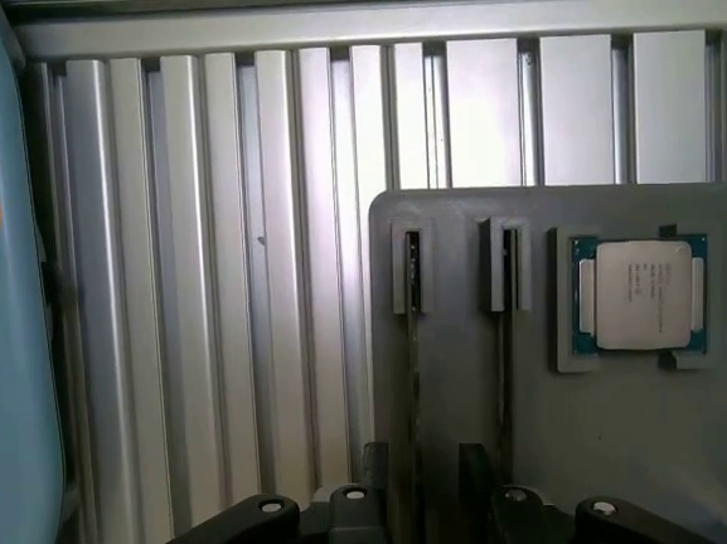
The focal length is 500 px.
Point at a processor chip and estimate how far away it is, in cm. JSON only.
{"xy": [639, 292], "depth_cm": 18.9}
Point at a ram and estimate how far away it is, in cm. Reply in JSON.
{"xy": [412, 365], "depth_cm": 20.1}
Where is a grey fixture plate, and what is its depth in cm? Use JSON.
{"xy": [614, 428], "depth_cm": 20.5}
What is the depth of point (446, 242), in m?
0.202
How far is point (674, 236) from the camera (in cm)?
19.3
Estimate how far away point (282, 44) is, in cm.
20.5
